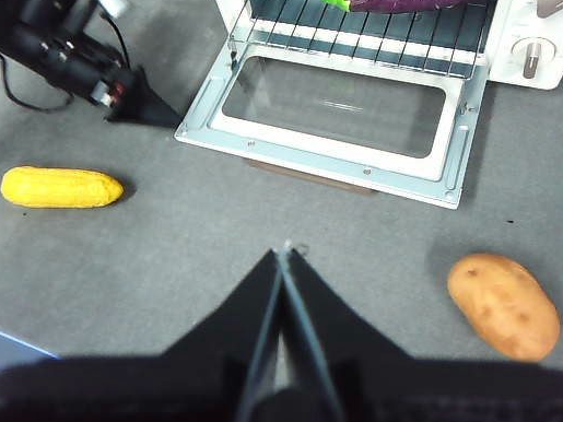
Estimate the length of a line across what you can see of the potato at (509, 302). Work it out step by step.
Real size ≈ 6.1 cm
Edge pixels: (475, 328), (537, 282)
Size in pixels = √((537 - 475)² + (328 - 282)²) = 77 px
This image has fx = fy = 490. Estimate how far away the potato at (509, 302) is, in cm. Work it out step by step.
Distance = focal length × real size / size in pixels = 490 × 6.1 / 77 = 38.8 cm
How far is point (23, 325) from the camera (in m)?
0.493
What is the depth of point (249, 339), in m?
0.084
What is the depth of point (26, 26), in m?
0.456
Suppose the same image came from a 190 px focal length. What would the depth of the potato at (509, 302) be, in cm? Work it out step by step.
Distance = focal length × real size / size in pixels = 190 × 6.1 / 77 = 15.1 cm
